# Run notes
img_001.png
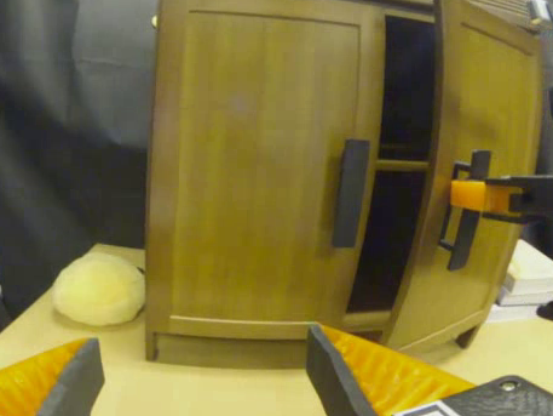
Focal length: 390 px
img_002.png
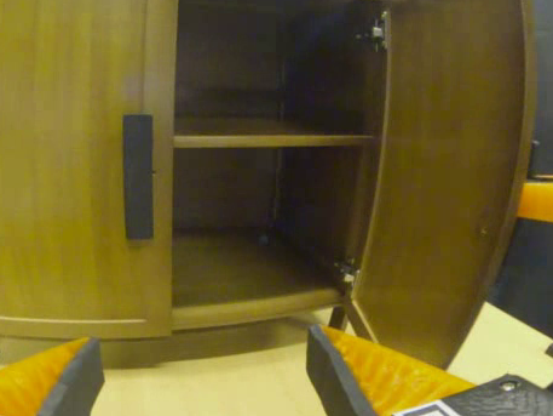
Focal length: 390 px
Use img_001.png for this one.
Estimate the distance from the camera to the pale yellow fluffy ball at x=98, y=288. 0.617 metres
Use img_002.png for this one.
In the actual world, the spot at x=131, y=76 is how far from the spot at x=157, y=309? 0.343 metres
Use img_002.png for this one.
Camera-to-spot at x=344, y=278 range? 0.622 metres
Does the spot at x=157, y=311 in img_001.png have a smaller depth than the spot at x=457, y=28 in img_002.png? no
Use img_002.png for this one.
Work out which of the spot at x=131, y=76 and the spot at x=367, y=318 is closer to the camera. the spot at x=131, y=76
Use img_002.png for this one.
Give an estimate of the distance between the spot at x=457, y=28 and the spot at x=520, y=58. 0.095 metres
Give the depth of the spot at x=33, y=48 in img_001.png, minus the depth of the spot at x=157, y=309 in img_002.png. 0.256 metres
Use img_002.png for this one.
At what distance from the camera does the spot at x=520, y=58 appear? 0.248 metres
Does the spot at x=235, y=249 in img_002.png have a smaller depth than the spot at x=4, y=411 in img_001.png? no
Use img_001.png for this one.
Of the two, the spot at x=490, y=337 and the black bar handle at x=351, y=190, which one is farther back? the spot at x=490, y=337
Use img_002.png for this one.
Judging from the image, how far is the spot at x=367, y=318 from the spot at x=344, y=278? 0.095 metres
